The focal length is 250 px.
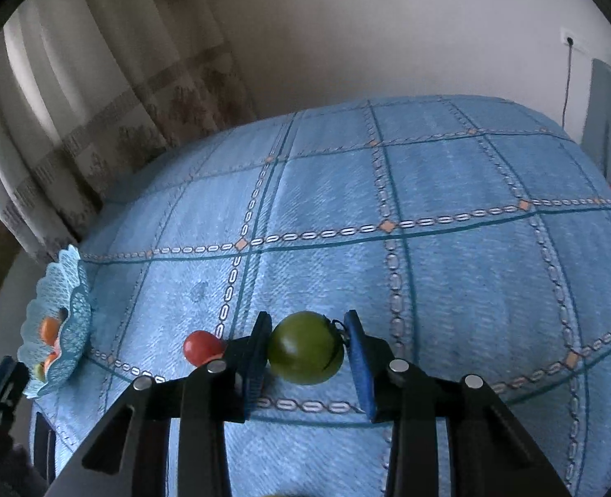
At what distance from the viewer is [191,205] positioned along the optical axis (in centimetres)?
28.3

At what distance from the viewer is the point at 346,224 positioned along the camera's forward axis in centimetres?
20.4

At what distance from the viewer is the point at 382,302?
156 mm

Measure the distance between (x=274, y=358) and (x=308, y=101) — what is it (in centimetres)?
104.7

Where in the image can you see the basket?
(59, 324)

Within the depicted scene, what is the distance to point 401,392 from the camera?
6.2 cm

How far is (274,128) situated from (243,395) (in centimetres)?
38.1

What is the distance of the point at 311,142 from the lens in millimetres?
303

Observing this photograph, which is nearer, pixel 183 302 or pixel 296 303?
pixel 296 303

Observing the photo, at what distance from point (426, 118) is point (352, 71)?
721 millimetres

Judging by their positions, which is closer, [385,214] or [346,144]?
[385,214]

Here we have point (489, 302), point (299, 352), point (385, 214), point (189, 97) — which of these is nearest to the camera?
point (299, 352)

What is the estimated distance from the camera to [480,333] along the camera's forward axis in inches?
4.78

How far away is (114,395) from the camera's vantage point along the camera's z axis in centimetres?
15.3

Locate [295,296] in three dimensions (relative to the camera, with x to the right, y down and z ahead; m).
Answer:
(-0.007, 0.034, 0.178)

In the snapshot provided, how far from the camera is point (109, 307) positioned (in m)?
0.222

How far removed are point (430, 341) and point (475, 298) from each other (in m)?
0.042

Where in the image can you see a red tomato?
(201, 346)

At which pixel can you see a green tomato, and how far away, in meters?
(306,348), 0.097 meters

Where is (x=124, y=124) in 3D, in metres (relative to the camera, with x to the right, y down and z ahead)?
(-0.418, -0.289, 0.426)
